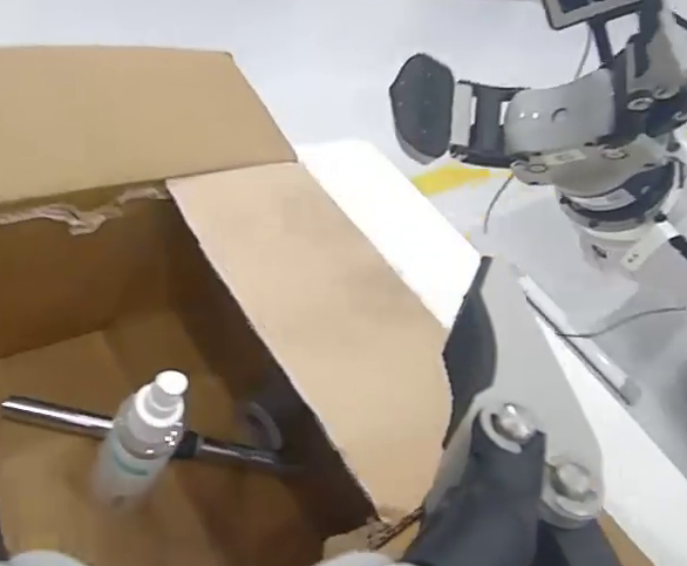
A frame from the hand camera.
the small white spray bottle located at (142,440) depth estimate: 11.4 inches.
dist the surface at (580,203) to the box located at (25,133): 13.3 inches.
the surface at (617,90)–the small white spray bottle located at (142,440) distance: 11.6 inches.
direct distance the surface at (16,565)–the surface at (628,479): 25.7 inches.
